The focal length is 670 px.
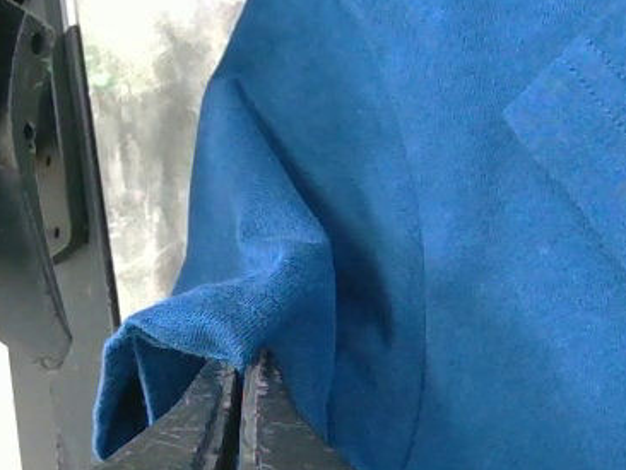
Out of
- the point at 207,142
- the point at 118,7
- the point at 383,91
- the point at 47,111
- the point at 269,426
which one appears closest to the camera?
the point at 269,426

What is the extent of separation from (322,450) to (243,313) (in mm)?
51

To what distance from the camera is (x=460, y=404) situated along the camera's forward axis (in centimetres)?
18.0

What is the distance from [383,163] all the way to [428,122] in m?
0.018

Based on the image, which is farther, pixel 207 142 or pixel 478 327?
pixel 207 142

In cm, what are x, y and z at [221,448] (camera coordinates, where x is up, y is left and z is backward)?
(-2.9, 1.3, -9.0)

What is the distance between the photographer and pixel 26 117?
0.230 m

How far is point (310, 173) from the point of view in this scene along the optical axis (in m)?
0.223

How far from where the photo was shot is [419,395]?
18.7 centimetres

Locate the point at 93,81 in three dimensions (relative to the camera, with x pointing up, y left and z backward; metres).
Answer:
(0.078, 0.112, -0.342)

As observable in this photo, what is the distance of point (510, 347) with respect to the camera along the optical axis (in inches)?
6.80

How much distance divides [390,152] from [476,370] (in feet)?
0.220

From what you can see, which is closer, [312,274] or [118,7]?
[312,274]

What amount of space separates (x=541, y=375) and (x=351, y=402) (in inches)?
2.21

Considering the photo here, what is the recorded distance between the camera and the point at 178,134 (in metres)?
0.286

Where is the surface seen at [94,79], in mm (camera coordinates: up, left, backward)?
(79, 111, -340)

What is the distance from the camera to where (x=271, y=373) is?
4.90 inches

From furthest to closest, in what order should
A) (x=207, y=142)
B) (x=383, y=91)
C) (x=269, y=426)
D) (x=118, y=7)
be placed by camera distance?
(x=118, y=7), (x=207, y=142), (x=383, y=91), (x=269, y=426)

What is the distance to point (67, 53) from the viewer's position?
1.180 ft

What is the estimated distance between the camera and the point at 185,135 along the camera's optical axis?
0.925 feet

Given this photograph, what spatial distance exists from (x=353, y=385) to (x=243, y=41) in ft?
0.431

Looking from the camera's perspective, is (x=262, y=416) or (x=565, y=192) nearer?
(x=262, y=416)

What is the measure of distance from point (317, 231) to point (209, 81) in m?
0.116
